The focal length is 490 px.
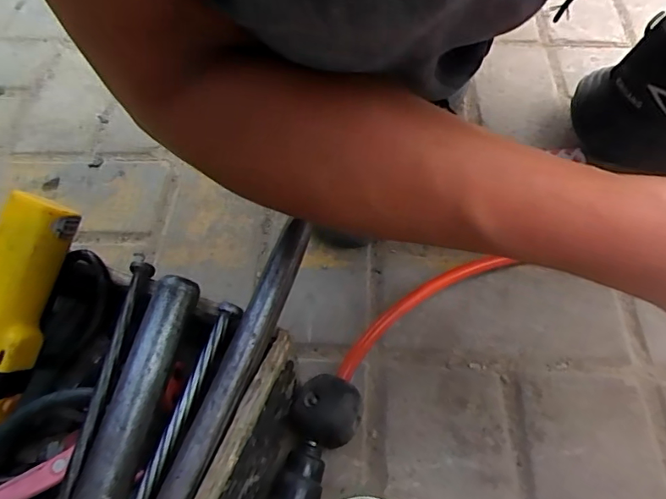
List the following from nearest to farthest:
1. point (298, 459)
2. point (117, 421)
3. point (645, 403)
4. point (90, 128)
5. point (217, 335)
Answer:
1. point (117, 421)
2. point (217, 335)
3. point (298, 459)
4. point (645, 403)
5. point (90, 128)

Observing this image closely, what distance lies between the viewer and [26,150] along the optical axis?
502 millimetres

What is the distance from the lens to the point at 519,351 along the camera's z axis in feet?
1.236

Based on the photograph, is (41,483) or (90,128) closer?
(41,483)

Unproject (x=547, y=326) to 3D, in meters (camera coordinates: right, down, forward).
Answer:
(0.169, 0.060, 0.387)

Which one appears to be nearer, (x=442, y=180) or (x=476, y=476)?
(x=442, y=180)

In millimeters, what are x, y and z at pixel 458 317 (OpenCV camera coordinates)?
(101, 55, 394)

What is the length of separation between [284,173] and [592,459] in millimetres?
284

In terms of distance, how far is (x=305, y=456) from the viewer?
31.2cm

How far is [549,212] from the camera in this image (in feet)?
0.579

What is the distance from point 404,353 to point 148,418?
19.7cm

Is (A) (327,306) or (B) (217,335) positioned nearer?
(B) (217,335)

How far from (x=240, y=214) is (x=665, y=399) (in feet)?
1.210

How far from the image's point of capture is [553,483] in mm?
326

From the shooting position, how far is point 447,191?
0.615 feet

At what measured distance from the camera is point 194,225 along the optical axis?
1.476 feet

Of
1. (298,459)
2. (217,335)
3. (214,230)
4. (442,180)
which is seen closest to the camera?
(442,180)

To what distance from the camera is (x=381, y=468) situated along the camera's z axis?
13.13 inches

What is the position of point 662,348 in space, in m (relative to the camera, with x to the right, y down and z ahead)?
(0.251, 0.075, 0.376)

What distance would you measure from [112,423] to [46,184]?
1.079 feet

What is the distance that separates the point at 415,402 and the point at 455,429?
1.28 inches

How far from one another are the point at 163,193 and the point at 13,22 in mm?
379

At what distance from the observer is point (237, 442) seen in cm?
24.6
